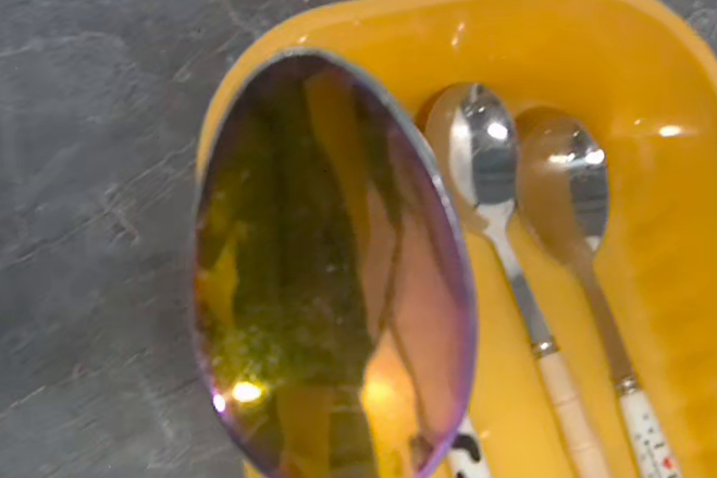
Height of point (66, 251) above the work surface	0.0 centimeters.
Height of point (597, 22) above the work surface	5.8 centimeters.
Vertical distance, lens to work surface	25.8 centimeters.
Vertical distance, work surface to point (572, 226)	1.8 centimeters.
